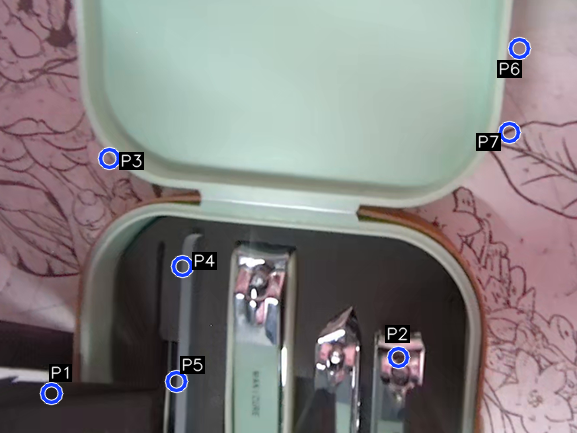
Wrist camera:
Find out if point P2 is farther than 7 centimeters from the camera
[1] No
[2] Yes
2

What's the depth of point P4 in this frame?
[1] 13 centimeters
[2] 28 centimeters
1

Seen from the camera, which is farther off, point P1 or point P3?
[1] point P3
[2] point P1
1

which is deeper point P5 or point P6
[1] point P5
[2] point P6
1

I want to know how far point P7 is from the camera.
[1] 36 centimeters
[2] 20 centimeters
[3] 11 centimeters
3

